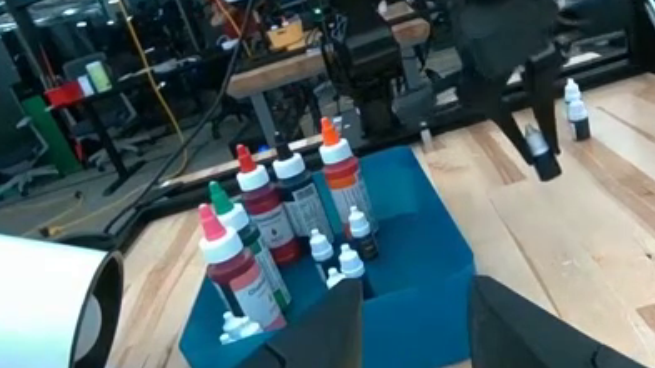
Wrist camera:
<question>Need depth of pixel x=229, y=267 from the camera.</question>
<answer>Approximately 375 millimetres.</answer>
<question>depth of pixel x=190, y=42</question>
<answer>Approximately 3764 millimetres.</answer>
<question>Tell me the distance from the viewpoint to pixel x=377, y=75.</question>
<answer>Approximately 687 millimetres.</answer>
